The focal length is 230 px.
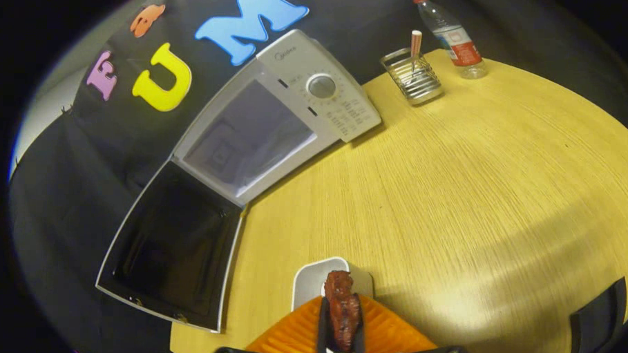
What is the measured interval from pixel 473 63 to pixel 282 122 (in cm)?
37.1

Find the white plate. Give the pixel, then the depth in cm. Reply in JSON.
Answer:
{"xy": [315, 278], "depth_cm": 19.9}

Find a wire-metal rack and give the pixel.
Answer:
[412, 77]

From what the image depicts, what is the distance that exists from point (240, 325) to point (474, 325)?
0.357 meters

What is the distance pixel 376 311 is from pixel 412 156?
0.242 metres

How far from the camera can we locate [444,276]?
159 mm

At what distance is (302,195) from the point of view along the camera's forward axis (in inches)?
16.00

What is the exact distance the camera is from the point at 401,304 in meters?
0.167

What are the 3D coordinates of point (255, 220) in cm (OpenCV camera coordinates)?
(-12.9, 10.5, 47.7)

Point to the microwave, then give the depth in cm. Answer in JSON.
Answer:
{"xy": [279, 117], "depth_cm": 39.9}

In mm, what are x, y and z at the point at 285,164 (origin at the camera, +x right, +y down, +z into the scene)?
(-59, -29, 465)

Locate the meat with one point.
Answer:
(342, 312)

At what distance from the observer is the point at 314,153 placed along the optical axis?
44.3 centimetres

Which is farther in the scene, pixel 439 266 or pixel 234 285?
pixel 234 285

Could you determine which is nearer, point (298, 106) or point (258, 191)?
point (298, 106)

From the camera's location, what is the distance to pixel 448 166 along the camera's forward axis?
0.772ft

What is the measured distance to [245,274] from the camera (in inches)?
14.75

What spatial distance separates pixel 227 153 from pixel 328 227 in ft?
0.963

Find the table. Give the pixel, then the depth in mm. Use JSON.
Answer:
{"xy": [479, 179], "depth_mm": 195}

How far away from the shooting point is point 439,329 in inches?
4.91

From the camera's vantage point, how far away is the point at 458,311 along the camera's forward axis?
0.413 ft

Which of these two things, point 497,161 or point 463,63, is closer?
point 497,161
